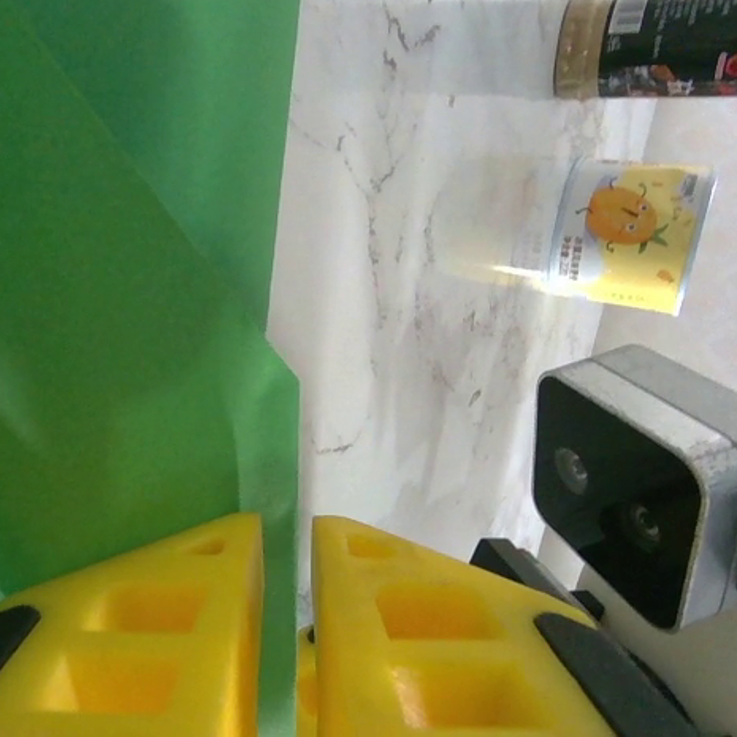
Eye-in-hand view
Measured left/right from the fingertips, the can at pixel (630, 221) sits 0.161 m to the right.
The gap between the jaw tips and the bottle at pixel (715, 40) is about 0.231 m.
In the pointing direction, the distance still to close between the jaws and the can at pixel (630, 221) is 0.221 m.
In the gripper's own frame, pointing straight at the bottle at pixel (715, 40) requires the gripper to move up.
